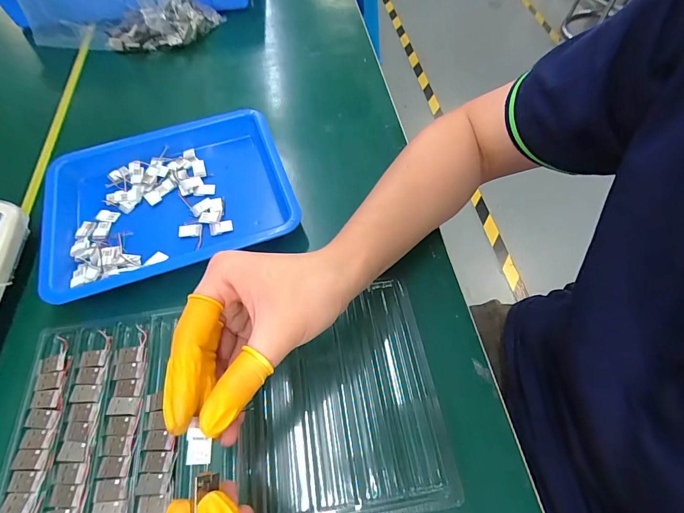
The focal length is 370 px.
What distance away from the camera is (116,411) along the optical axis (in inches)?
10.13

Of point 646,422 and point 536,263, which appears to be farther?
point 536,263

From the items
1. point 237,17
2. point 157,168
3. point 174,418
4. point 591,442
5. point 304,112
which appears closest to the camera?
point 174,418

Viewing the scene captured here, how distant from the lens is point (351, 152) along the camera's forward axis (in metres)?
0.40

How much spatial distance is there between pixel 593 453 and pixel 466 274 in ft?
3.08

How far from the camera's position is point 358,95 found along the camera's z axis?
1.435ft

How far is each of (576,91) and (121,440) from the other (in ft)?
1.26

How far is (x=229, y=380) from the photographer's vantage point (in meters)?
0.18

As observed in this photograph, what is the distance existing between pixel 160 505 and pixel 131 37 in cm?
54.4

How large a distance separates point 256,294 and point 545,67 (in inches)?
10.42

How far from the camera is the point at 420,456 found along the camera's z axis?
24.7 cm

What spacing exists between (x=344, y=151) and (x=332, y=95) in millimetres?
88

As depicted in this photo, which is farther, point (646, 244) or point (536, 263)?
point (536, 263)

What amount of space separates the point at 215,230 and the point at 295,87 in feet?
0.73

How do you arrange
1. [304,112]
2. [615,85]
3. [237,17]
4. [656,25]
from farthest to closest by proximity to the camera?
[237,17] > [304,112] > [615,85] > [656,25]

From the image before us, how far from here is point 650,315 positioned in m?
0.23

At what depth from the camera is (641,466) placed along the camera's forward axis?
23.8 cm

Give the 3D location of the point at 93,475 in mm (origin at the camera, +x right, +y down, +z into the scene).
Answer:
(-161, 141, 238)

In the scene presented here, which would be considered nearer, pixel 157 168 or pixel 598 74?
pixel 598 74

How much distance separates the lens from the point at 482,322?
471 millimetres

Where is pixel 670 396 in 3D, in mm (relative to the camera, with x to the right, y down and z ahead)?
(196, 84, 219)

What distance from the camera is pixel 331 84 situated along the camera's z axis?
1.467ft

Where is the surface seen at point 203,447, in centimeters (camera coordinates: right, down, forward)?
(-6.5, 8.9, 17.2)
